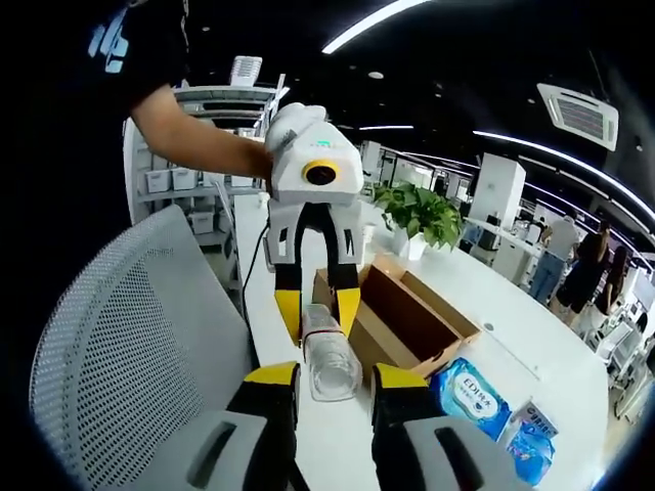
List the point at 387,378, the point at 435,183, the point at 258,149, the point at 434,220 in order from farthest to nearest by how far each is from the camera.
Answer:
the point at 435,183
the point at 434,220
the point at 258,149
the point at 387,378

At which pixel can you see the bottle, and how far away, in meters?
(329,353), 0.106 meters

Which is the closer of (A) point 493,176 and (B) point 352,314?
(B) point 352,314

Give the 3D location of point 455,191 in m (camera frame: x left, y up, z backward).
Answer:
(-3.395, 2.011, -5.155)

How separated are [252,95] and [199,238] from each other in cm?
171.3

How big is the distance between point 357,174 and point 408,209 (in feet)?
2.155

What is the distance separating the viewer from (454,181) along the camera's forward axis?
508.0 centimetres

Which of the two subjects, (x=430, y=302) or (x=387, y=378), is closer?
(x=387, y=378)

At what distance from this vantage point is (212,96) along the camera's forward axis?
162.8cm

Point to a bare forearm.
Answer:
(195, 133)

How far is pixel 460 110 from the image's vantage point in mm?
2707

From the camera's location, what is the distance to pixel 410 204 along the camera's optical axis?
0.680 meters

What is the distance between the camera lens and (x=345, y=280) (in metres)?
0.180

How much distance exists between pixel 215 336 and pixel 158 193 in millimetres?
2116

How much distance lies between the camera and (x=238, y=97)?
1742mm

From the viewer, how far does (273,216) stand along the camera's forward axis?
0.599 feet

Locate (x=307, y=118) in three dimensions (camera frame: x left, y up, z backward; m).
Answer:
(0.022, 0.118, -0.146)

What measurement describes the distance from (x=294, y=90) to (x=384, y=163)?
349.0cm

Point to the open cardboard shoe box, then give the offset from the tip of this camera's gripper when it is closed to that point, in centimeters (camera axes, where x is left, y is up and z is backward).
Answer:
(405, 322), offset (-14.0, -7.2, -30.6)

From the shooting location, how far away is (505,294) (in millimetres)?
730

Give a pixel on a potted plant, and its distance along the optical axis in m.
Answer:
[417,213], 0.736 m
